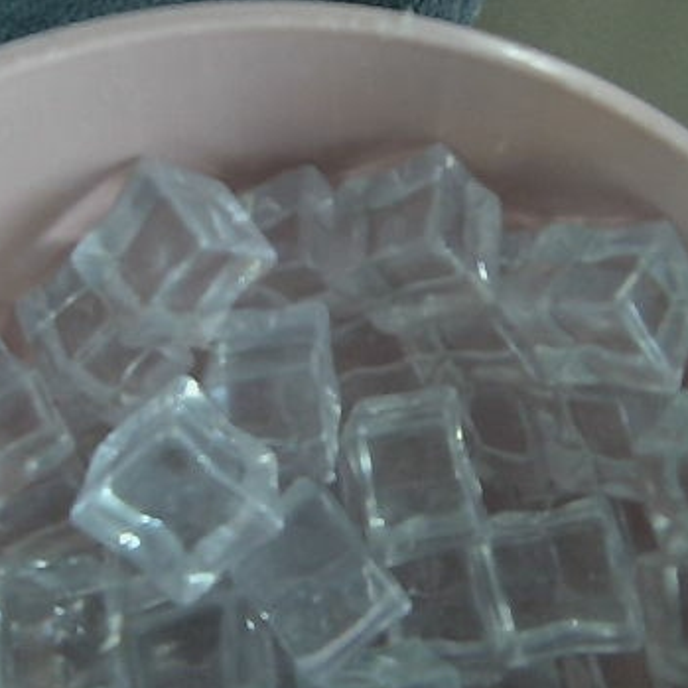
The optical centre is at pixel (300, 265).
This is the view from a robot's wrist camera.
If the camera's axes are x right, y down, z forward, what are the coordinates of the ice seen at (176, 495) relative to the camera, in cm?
(-2.1, 3.9, 15.2)
